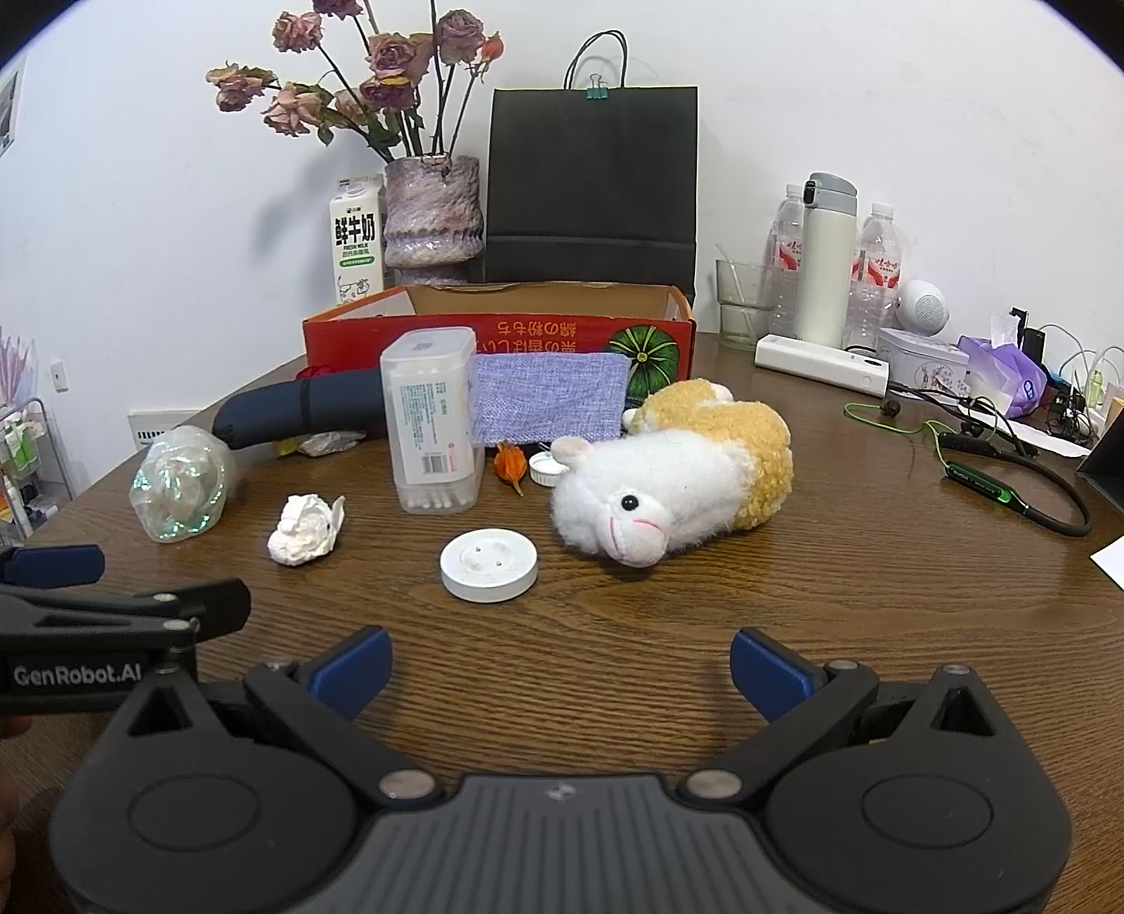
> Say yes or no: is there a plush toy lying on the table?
Yes, a plush toy is lying on the table.
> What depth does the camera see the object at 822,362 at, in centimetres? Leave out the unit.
48.5
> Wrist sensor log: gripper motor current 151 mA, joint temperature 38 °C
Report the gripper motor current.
151 mA
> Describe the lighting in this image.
Bright, even indoor lighting
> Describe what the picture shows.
A gripper faces a wooden table holding a white and tan stuffed animal, a container of cotton swabs, a red box, a vase of dried flowers, a black paper bag, bottles and other small items.
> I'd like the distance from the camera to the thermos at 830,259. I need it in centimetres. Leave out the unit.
49.1
